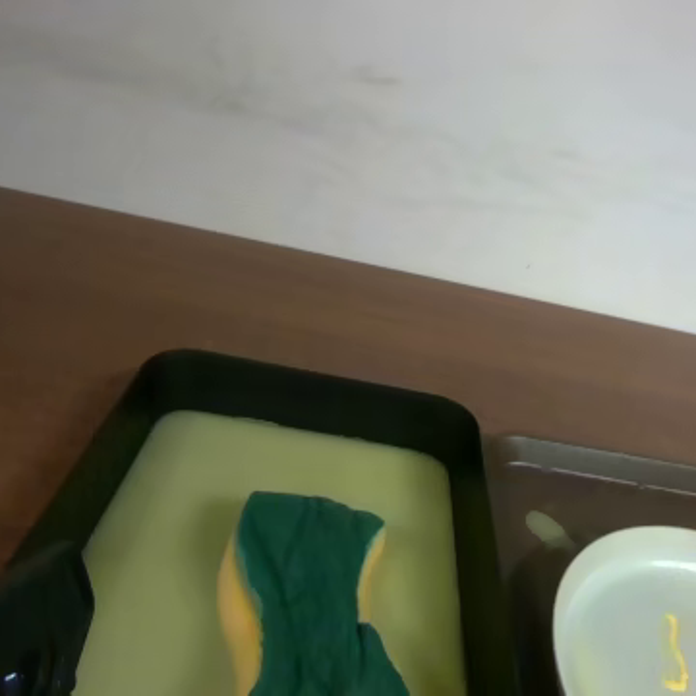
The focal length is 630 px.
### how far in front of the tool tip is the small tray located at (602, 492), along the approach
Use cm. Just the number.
24.7

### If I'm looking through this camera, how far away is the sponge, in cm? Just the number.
26.8

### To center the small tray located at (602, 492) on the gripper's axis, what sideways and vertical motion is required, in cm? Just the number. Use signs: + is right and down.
[+12.6, +18.4]

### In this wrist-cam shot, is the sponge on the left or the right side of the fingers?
left

